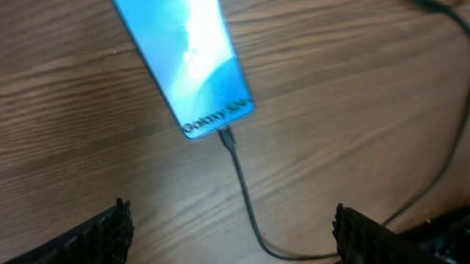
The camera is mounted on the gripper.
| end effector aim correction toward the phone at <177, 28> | Left 4.7cm / up 6.3cm |
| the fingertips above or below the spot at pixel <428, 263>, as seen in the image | Above |
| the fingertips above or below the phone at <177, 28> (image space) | Below |
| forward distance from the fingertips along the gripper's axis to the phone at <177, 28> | 14.0cm |
